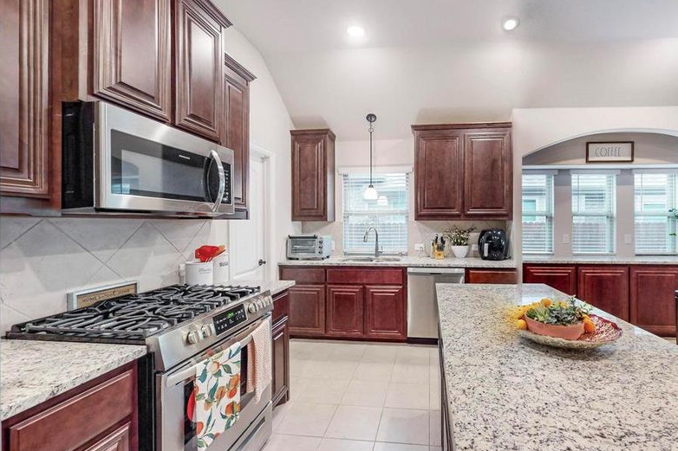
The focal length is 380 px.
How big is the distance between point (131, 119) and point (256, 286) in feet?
4.18

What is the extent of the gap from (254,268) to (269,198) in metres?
0.75

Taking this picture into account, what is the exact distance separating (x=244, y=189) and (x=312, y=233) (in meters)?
2.45

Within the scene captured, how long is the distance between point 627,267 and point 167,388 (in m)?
4.73

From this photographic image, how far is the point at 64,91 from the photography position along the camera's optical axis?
4.45 feet

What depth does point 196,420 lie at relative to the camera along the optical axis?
5.09 feet

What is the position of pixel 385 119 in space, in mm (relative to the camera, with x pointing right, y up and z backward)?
(561, 1281, -4553)

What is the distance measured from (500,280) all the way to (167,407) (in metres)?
3.42

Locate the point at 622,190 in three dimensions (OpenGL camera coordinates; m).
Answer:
(3.62, 0.45, -4.75)

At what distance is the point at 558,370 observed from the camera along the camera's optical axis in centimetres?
114

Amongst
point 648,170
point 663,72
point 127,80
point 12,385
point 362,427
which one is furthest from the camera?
point 648,170

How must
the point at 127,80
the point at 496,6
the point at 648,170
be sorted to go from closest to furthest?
1. the point at 127,80
2. the point at 496,6
3. the point at 648,170

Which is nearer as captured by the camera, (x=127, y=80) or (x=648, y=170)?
(x=127, y=80)

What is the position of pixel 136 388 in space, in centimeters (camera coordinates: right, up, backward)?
(-72, -58, -138)

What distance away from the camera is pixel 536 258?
4.49m

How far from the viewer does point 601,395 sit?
0.97 metres

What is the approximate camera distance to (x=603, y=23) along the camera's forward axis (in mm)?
3222

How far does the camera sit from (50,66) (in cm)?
133

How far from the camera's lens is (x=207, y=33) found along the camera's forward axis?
84.4 inches

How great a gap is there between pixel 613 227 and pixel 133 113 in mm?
5442

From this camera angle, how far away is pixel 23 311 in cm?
154

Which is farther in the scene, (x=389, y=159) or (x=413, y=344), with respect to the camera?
(x=389, y=159)

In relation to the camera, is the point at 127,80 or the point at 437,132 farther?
the point at 437,132
